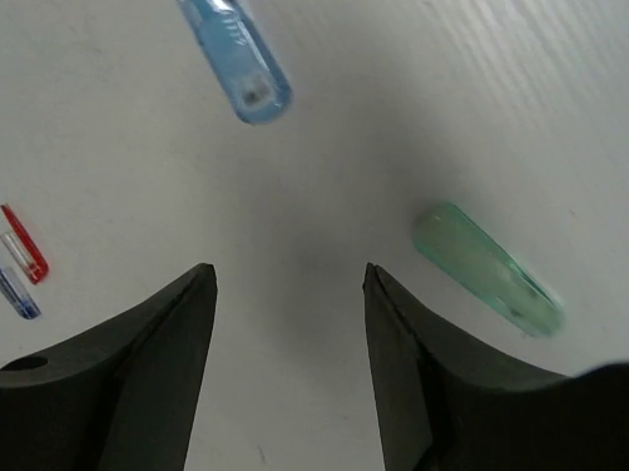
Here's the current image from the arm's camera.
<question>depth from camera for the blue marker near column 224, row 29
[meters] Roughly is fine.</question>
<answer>0.21</answer>
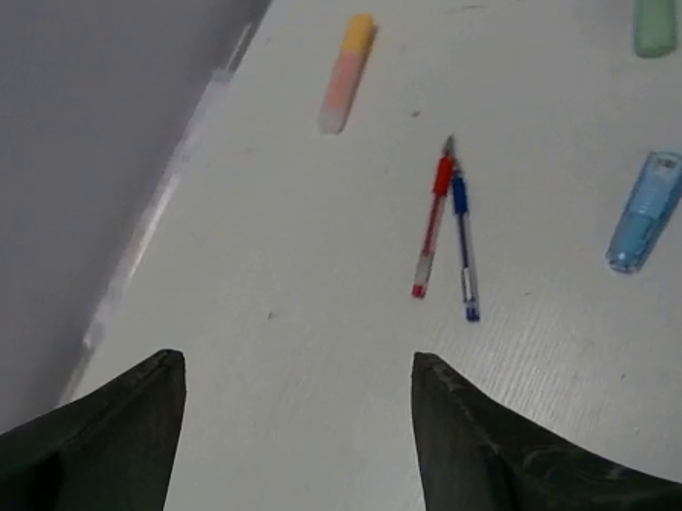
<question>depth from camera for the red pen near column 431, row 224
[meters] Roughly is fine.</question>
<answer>0.46</answer>
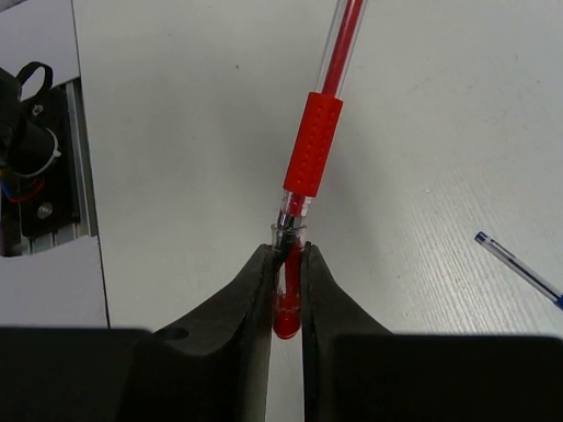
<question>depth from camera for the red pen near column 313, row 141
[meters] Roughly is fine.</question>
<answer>0.12</answer>
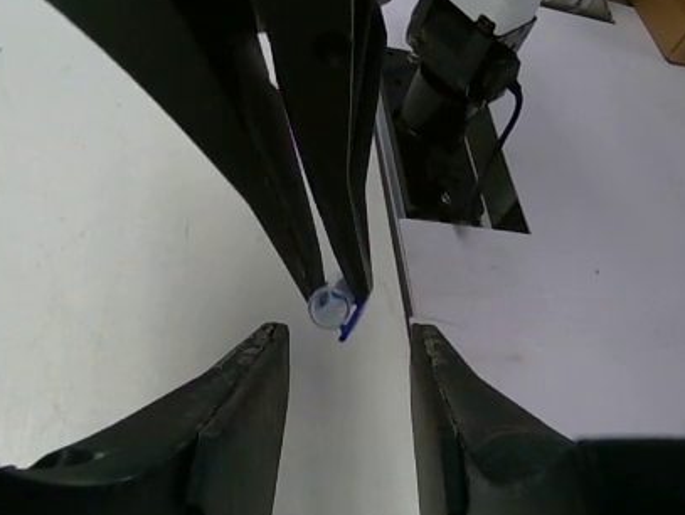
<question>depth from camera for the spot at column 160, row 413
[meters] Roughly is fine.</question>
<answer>0.09</answer>
